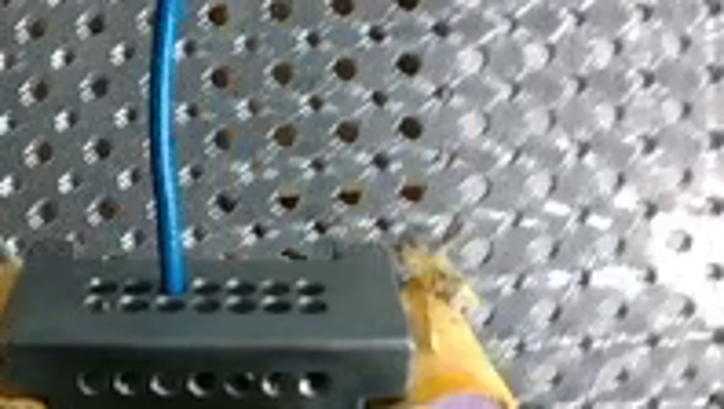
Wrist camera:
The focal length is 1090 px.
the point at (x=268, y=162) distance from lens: 0.355 m.
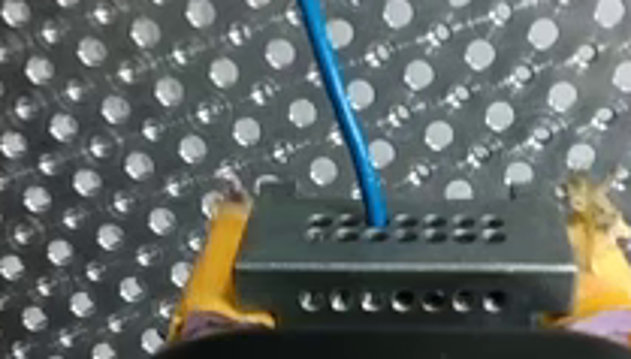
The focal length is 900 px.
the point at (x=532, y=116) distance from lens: 0.274 m.
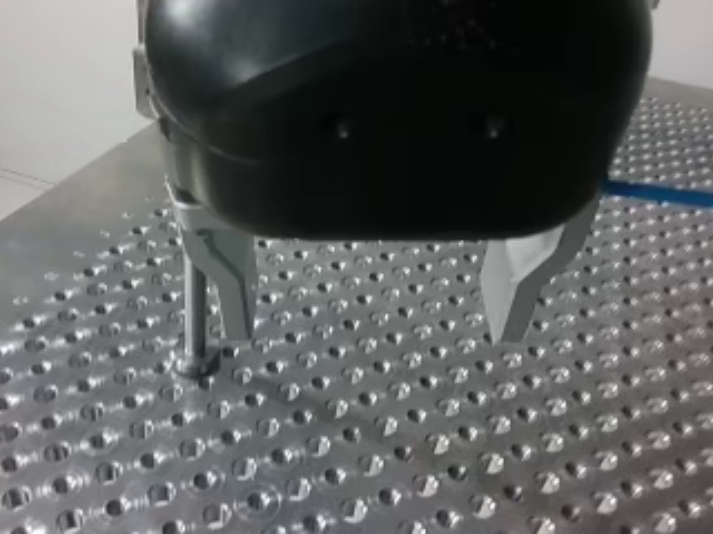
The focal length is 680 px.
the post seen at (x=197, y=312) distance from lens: 0.254 m.
